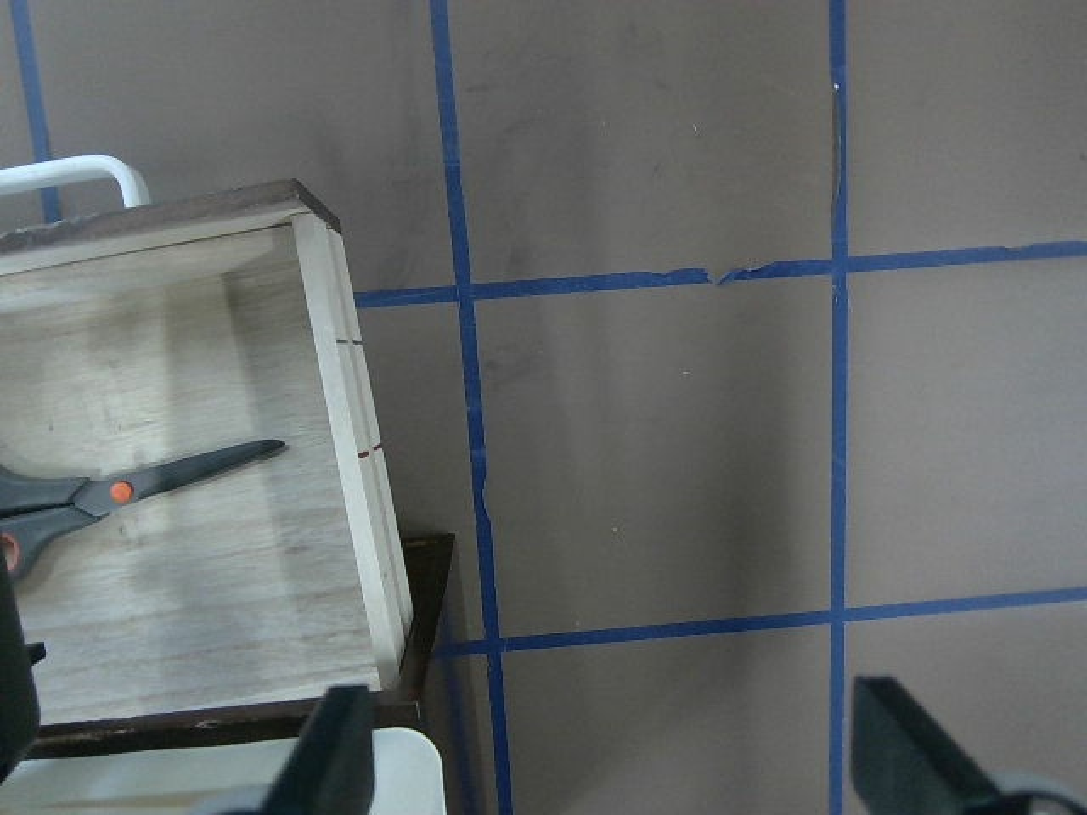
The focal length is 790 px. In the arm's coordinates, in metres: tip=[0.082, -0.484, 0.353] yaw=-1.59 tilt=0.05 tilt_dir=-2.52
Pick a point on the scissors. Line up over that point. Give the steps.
Scissors: at (43, 510)
Spot straight below the gripper: (550, 424)
Gap right in the picture: about -0.252 m
Gap up in the picture: about -0.017 m
Picture right, in the arm's axes = (cos(yaw), sin(yaw)) = (cos(-1.59), sin(-1.59)) = (-0.019, -1.000)
Picture up, in the arm's axes = (-sin(yaw), cos(yaw)) = (1.000, -0.019)
Move = gap right * picture right + gap up * picture up = -0.252 * (-0.019, -1.000) + (-0.017) * (1.000, -0.019) = (-0.012, 0.252) m
Goal = tip + move = (0.082, -0.484) + (-0.012, 0.252) = (0.070, -0.232) m
Distance to move = sqrt((-0.012)^2 + 0.252^2) = 0.252 m
Lined up before the move (within 0.02 m)? 0.252 >= 0.02, so no
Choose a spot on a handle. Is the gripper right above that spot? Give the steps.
Handle: at (80, 168)
Spot straight below the gripper: (550, 424)
Gap right in the picture: about -0.210 m
Gap up in the picture: about 0.141 m
Picture right, in the arm's axes = (cos(yaw), sin(yaw)) = (cos(-1.59), sin(-1.59)) = (-0.019, -1.000)
Picture up, in the arm's axes = (-sin(yaw), cos(yaw)) = (1.000, -0.019)
Move = gap right * picture right + gap up * picture up = -0.210 * (-0.019, -1.000) + 0.141 * (1.000, -0.019) = (0.145, 0.207) m
Goal = tip + move = (0.082, -0.484) + (0.145, 0.207) = (0.227, -0.277) m
Distance to move = sqrt(0.145^2 + 0.207^2) = 0.253 m
Lined up (within 0.02 m)? 0.253 >= 0.02, so no
